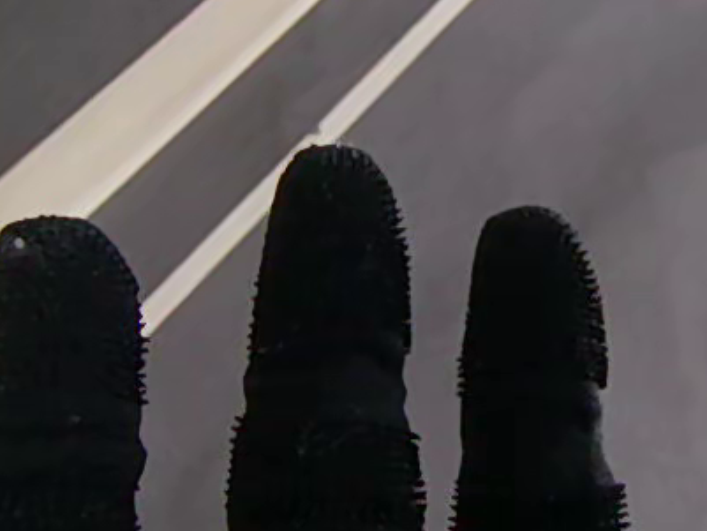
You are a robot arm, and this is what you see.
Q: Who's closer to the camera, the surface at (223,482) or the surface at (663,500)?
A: The surface at (223,482).
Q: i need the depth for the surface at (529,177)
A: 22.9 inches.
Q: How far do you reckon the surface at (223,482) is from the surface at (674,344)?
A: 11.4 inches.
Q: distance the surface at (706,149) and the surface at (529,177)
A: 5.5 inches.
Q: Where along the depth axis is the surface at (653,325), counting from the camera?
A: 23.3 inches.
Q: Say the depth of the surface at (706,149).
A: 24.5 inches.
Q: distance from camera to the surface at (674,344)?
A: 23.5 inches.
